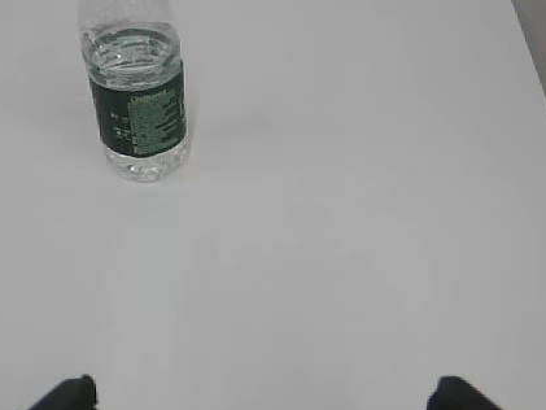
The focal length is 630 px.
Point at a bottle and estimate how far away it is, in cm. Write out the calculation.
Pixel: (135, 88)
Edges: (90, 84), (183, 70)
Size in the image = sqrt((183 - 90)^2 + (84 - 70)^2) = 94 px
Real size ≈ 5.9 cm
Distance = focal length * real size / size in the image = 630 * 5.9 / 94 = 39.5 cm
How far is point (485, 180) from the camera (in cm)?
47.6
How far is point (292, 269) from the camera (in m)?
0.42
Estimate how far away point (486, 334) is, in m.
0.39
